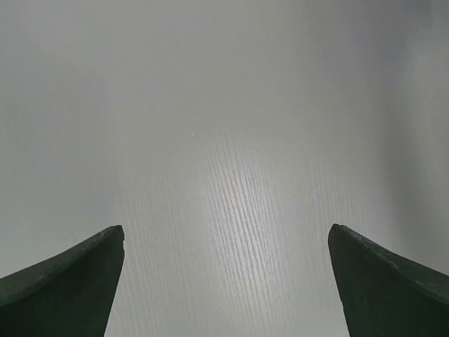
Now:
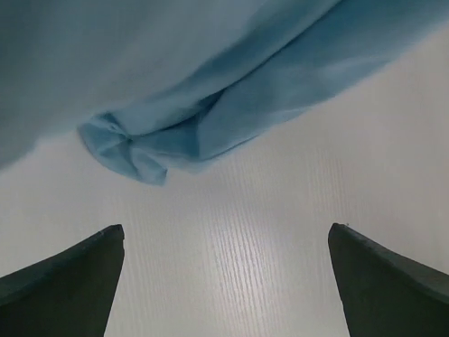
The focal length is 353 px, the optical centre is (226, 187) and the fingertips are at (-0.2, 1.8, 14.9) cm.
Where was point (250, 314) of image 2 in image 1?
[254, 310]
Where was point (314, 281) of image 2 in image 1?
[319, 275]
